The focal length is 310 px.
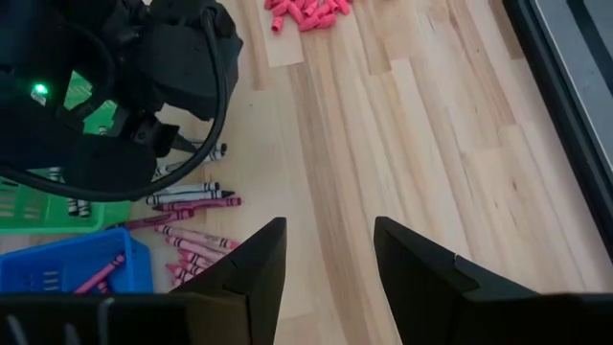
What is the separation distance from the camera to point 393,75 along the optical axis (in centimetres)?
35.4

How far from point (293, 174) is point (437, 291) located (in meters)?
0.27

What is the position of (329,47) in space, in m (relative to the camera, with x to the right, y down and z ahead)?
(0.031, -0.149, 0.365)

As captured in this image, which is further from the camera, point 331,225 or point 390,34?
point 390,34

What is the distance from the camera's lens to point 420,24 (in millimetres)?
370

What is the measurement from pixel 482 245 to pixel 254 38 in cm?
33.8

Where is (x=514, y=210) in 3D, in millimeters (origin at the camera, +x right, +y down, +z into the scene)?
(216, 37, 315)

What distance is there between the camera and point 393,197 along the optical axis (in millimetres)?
320

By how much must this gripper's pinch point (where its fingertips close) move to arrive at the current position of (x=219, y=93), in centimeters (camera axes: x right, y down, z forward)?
(-6.4, -7.0, 9.0)

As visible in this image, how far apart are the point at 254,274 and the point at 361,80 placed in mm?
325

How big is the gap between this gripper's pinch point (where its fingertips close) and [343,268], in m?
0.21

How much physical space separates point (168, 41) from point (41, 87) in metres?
0.08

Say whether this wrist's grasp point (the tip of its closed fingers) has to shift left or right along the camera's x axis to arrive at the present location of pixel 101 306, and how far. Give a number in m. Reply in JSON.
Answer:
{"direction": "left", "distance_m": 0.033}

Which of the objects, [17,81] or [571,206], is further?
[571,206]

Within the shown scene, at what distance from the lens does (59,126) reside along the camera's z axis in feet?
0.49

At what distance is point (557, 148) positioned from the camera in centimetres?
33.0

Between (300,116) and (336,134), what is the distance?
1.78 inches

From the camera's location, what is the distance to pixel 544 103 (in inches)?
13.49

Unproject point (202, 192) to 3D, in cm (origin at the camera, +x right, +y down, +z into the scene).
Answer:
(-10.4, 1.8, 32.0)

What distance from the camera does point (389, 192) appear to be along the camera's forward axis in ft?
1.05

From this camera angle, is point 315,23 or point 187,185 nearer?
point 187,185

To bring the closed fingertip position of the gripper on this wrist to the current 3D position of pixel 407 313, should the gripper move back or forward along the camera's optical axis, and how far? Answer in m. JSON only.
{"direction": "back", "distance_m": 0.028}

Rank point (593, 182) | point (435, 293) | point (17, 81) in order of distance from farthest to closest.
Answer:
1. point (593, 182)
2. point (17, 81)
3. point (435, 293)

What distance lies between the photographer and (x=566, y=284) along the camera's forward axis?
29.7 cm

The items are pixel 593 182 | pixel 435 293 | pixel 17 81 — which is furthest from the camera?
pixel 593 182

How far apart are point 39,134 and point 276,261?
12.7 centimetres

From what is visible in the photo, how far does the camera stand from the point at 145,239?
316mm
